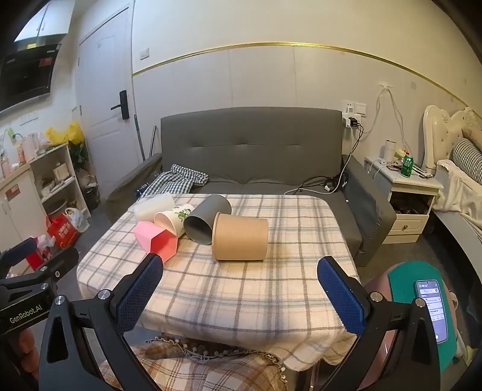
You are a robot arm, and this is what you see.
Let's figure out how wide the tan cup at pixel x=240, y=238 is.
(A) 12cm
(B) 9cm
(B) 9cm
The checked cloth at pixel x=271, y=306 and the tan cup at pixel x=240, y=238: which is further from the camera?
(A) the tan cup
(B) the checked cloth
(A) the tan cup
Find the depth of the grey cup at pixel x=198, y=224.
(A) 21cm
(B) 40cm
(B) 40cm
